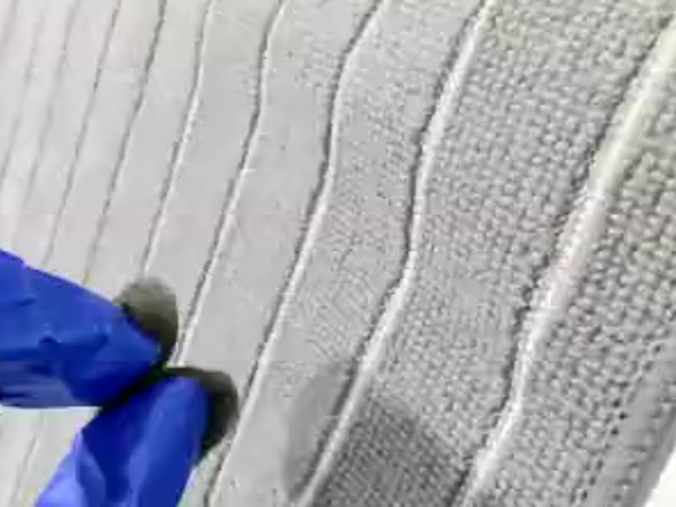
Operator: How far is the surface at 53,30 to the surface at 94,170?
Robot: 5.2 cm
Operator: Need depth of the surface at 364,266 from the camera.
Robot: 14.8 cm
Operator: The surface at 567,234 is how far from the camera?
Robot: 12.1 cm
